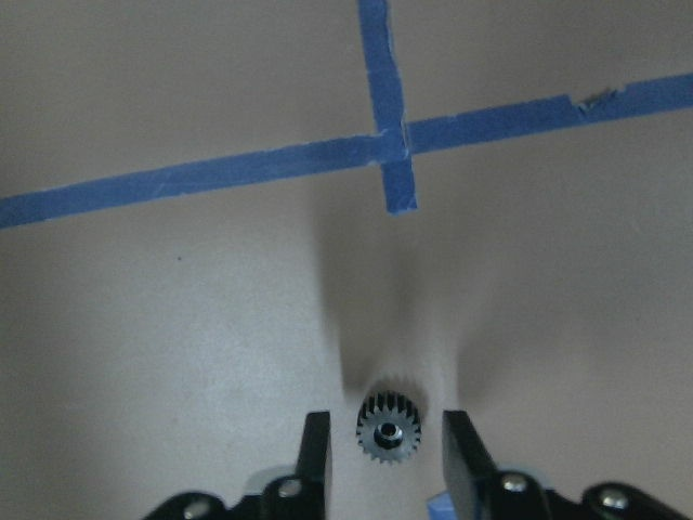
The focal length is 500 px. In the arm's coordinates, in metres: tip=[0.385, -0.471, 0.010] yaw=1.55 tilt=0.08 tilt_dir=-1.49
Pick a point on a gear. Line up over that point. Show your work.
Gear: at (388, 427)
Going straight down, the gripper lands at: (385, 430)
Error right in the picture ≈ 0.001 m
Error up in the picture ≈ 0.000 m
Picture right, in the arm's axes = (cos(yaw), sin(yaw)) = (cos(1.55), sin(1.55)) = (0.021, 1.000)
Picture up, in the arm's axes = (-sin(yaw), cos(yaw)) = (-1.000, 0.021)
Move = error right × picture right + error up × picture up = 0.001 × (0.021, 1.000) + 0.000 × (-1.000, 0.021) = (0.000, 0.001) m
New position = tip + move = (0.385, -0.471) + (0.000, 0.001) = (0.385, -0.470) m
Distance to move = √(0.000² + 0.001²) = 0.001 m
Lined up before moving (within 0.02 m)? 0.001 < 0.02, so yes
